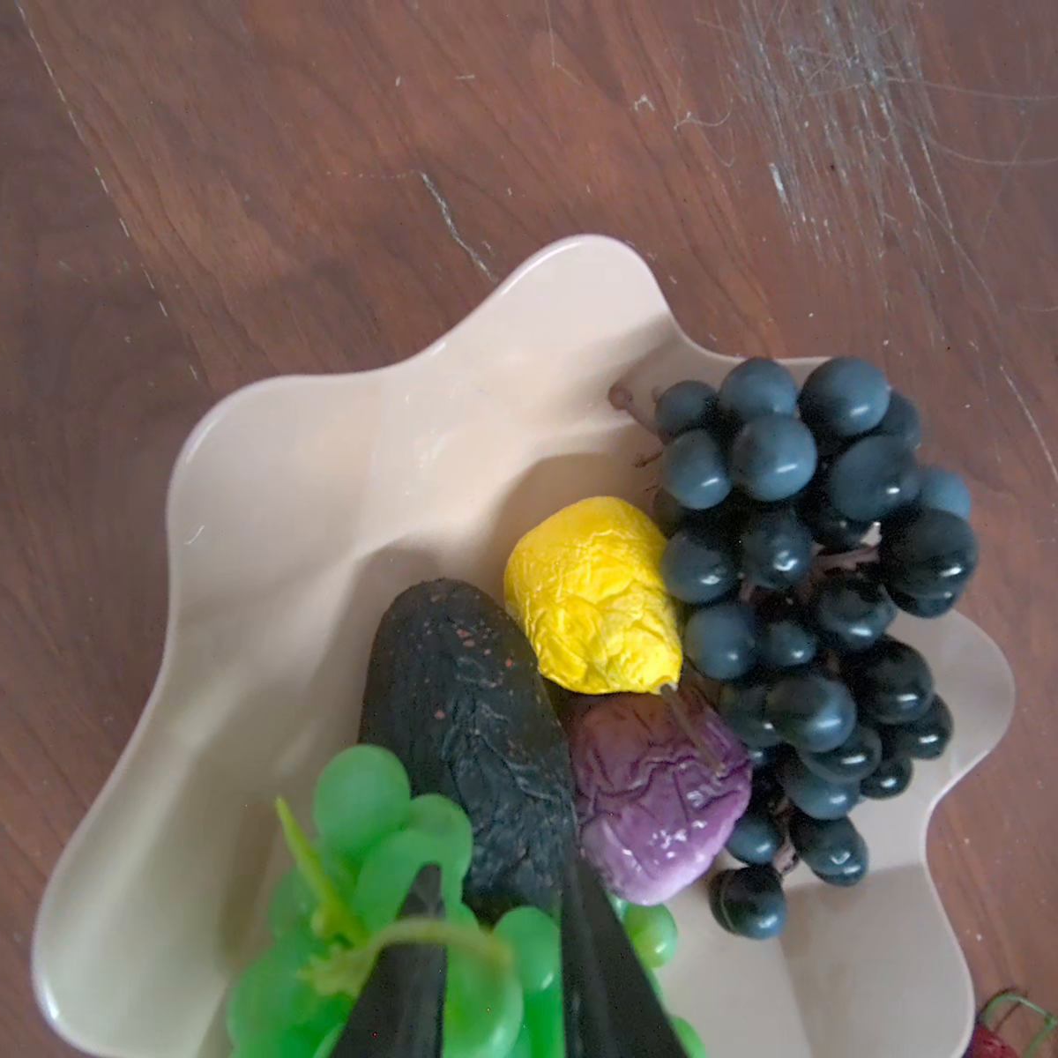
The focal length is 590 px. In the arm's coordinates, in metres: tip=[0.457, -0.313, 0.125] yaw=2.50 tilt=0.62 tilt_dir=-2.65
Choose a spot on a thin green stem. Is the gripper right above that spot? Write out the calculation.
Thin green stem: at (408, 935)
Where the gripper would land: (464, 833)
Gap right in the picture ≈ -0.017 m
Gap up in the picture ≈ 0.002 m
Picture right, in the arm's axes = (cos(yaw), sin(yaw)) = (cos(2.50), sin(2.50)) = (-0.801, 0.598)
Picture up, in the arm's axes = (-sin(yaw), cos(yaw)) = (-0.598, -0.801)
Move = gap right × picture right + gap up × picture up = -0.017 × (-0.801, 0.598) + 0.002 × (-0.598, -0.801) = (0.012, -0.012) m
New position = tip + move = (0.457, -0.313) + (0.012, -0.012) = (0.469, -0.325) m
Length of the move = √(0.012² + (-0.012)²) = 0.017 m
Lined up (within 0.02 m)? 0.017 < 0.02, so yes
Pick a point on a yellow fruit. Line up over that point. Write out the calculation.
Yellow fruit: at (591, 596)
Where the gripper would land: (464, 833)
Gap right in the picture ≈ 0.040 m
Gap up in the picture ≈ 0.045 m
Picture right, in the arm's axes = (cos(yaw), sin(yaw)) = (cos(2.50), sin(2.50)) = (-0.801, 0.598)
Picture up, in the arm's axes = (-sin(yaw), cos(yaw)) = (-0.598, -0.801)
Move = gap right × picture right + gap up × picture up = 0.040 × (-0.801, 0.598) + 0.045 × (-0.598, -0.801) = (-0.059, -0.012) m
New position = tip + move = (0.457, -0.313) + (-0.059, -0.012) = (0.398, -0.325) m
Length of the move = √((-0.059)² + (-0.012)²) = 0.060 m
Lined up to begin with (within 0.02 m)? 0.060 ≥ 0.02, so no
